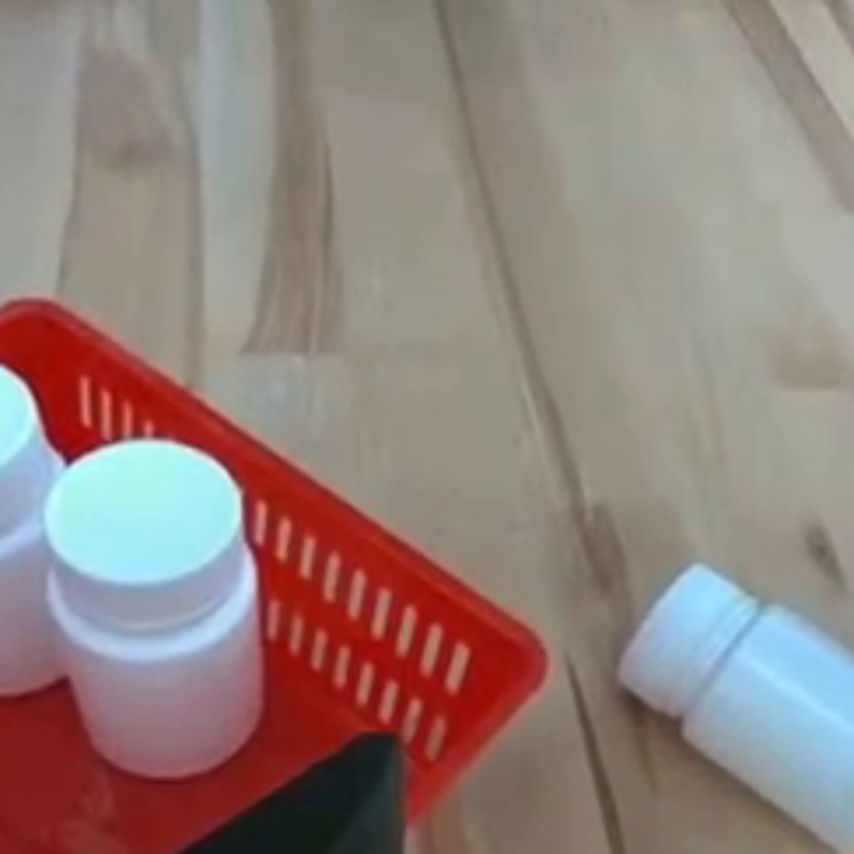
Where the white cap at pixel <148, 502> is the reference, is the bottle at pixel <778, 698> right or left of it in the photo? right
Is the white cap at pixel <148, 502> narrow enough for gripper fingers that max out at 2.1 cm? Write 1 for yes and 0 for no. 0
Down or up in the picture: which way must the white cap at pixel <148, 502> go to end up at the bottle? down
